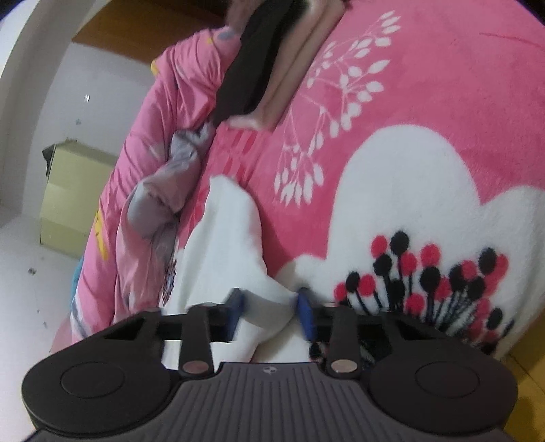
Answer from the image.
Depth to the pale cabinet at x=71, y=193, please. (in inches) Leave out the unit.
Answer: 71.3
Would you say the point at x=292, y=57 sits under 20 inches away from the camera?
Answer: Yes.
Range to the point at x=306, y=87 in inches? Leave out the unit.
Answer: 9.4
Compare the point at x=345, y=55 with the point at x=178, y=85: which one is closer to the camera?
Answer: point at x=345, y=55
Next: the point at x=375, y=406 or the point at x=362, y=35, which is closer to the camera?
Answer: point at x=375, y=406
